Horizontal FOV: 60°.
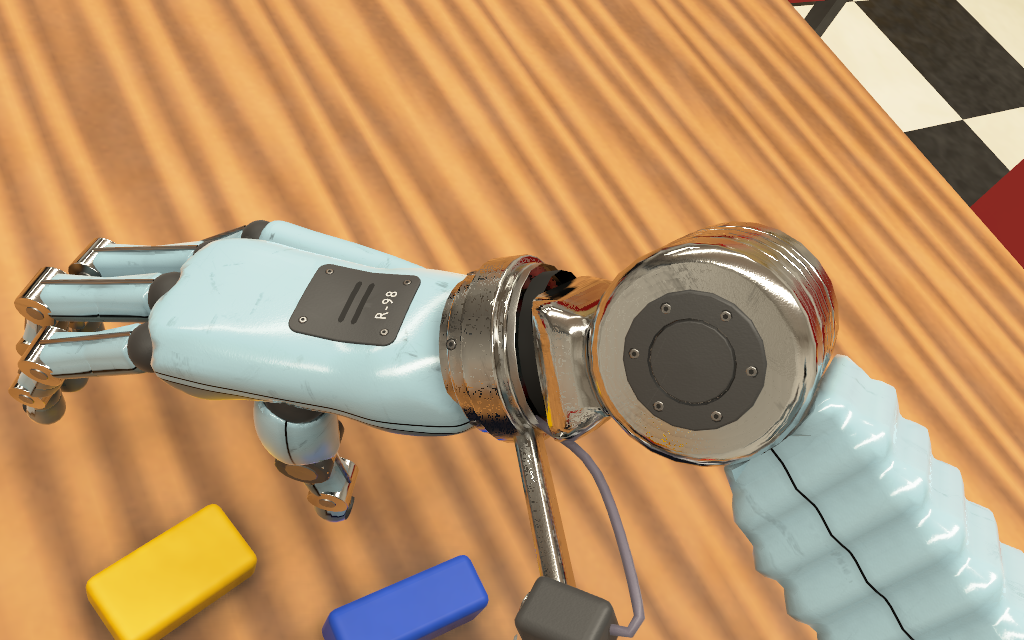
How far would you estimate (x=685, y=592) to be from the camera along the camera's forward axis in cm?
52.4

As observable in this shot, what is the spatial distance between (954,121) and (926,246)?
1919mm

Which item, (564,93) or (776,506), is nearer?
(776,506)

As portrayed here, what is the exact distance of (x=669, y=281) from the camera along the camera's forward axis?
9.82 inches

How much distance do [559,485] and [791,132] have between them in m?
0.466

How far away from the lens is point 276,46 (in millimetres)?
673

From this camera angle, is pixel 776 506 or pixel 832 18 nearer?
pixel 776 506

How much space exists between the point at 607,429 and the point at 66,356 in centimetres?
33.6

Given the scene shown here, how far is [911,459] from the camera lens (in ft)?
0.819

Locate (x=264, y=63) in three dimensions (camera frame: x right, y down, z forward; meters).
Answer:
(-0.185, -0.192, 0.659)

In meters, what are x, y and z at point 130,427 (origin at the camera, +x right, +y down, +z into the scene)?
(-0.205, 0.058, 0.473)

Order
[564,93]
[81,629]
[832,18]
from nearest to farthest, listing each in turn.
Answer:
[81,629] → [564,93] → [832,18]

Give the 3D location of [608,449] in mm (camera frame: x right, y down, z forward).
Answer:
(62, 83, 563)

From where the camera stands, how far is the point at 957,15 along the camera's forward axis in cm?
283.5

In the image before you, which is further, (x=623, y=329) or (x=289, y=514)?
(x=289, y=514)

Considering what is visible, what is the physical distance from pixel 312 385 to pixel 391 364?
0.097ft

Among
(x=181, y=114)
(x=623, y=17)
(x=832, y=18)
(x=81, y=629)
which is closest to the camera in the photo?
(x=81, y=629)

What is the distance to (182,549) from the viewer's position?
425 mm

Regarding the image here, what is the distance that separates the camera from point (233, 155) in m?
0.600

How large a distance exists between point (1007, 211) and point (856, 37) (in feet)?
5.196

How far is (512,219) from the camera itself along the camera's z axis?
65.0 centimetres

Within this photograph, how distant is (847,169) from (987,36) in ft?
8.046

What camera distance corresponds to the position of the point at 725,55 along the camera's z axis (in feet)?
2.850
